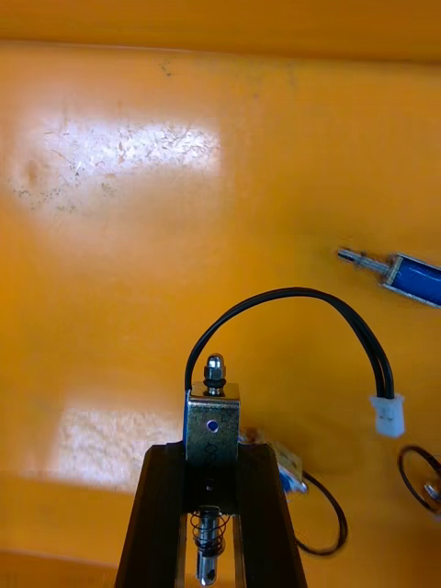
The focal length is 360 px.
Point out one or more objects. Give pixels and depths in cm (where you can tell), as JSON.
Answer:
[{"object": "yellow bin", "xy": [110, 231], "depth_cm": 16.8}, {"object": "black cable", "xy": [294, 292]}]

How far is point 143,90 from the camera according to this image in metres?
0.155

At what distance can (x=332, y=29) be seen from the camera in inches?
5.11

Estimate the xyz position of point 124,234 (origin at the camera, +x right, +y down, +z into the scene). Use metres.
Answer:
(-0.041, -0.023, 0.168)

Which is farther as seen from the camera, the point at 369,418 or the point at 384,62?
the point at 369,418

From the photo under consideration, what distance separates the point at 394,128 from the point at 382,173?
0.061 ft

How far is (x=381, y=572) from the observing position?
0.632ft

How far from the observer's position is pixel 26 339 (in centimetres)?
18.2

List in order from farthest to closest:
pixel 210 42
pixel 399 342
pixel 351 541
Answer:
pixel 351 541, pixel 399 342, pixel 210 42

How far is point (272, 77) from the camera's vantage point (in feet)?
0.493

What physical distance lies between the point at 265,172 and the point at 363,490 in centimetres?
16.6

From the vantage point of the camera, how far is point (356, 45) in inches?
5.43

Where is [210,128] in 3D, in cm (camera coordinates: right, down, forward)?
(0.0, -6.8, 15.6)

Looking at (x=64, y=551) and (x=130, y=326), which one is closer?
(x=130, y=326)

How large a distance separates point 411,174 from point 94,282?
150mm

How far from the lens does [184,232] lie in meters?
0.165

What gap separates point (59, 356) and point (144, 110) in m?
0.125

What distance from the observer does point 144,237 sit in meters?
0.167
